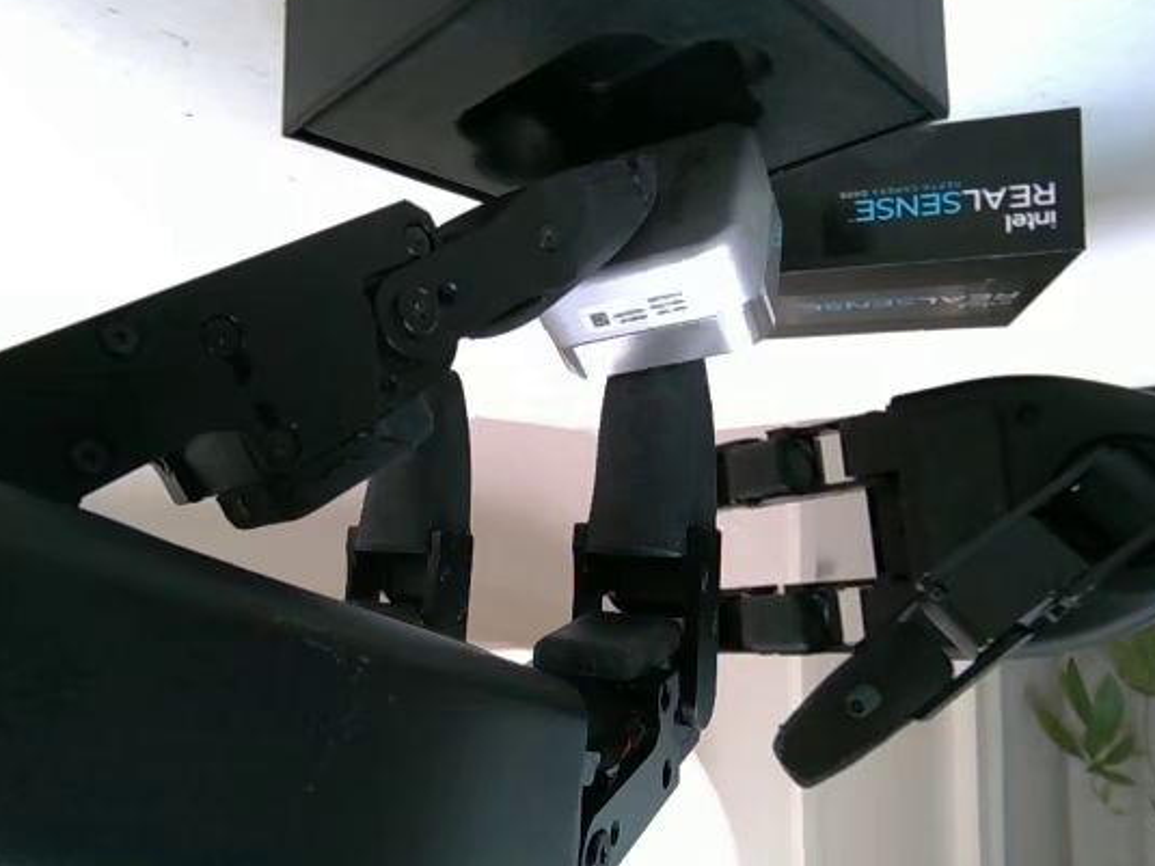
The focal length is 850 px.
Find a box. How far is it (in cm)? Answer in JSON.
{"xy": [478, 74], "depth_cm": 14.0}
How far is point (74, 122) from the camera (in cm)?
23.9
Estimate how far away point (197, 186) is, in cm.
28.3
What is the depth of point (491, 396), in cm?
72.3
